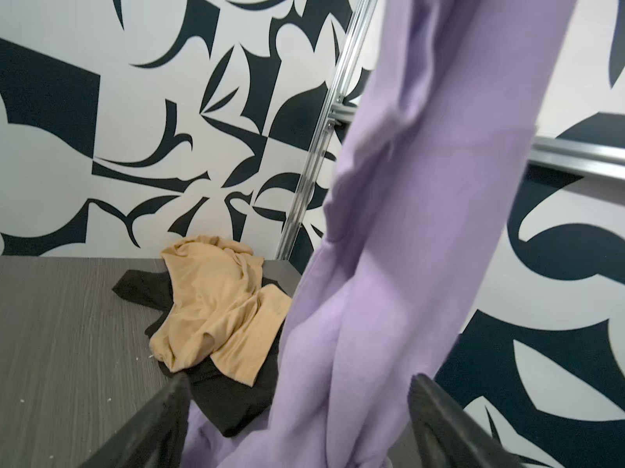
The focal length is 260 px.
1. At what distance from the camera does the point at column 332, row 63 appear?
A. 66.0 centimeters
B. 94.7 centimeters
A
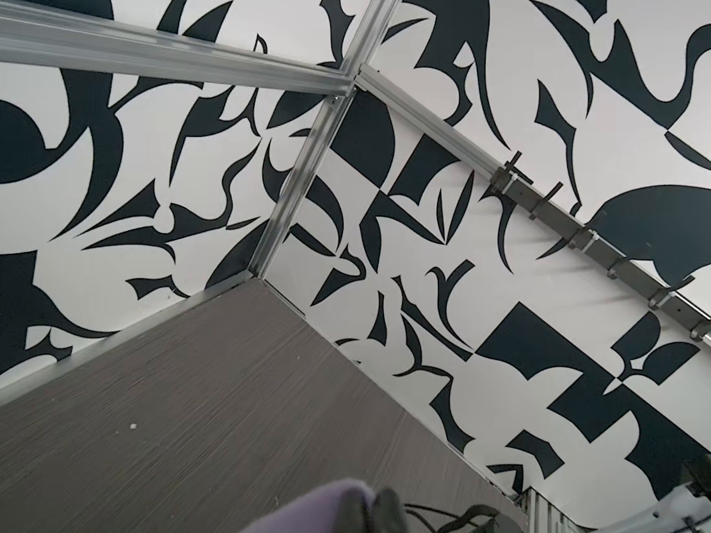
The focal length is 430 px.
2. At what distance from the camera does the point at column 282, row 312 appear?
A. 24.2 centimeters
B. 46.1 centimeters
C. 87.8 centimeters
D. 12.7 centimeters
C
